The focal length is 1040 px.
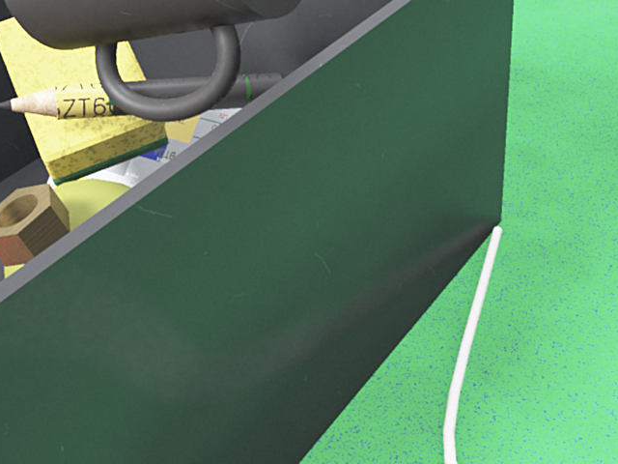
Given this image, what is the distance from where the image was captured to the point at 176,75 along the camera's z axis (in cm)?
66.5

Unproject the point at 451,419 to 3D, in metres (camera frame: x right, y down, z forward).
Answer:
(0.062, 0.081, 0.456)

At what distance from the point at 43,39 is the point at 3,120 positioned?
8.17 inches

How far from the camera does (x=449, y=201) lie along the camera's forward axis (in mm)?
517

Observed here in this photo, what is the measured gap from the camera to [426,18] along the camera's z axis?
44.0 centimetres

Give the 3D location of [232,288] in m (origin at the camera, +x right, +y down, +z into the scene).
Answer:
(-0.027, 0.020, 0.361)

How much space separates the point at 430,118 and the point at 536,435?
0.479 ft

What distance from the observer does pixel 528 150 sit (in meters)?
0.660

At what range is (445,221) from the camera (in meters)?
0.519

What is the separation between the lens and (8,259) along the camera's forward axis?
442mm

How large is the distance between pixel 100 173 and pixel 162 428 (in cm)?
24.6

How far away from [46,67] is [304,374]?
20.1cm

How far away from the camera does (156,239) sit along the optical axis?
1.035 ft

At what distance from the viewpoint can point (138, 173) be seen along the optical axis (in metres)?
0.552

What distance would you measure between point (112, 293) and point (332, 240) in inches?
5.24

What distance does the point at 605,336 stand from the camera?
50.5 cm

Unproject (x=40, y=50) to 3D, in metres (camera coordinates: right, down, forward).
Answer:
(-0.132, -0.089, 0.508)
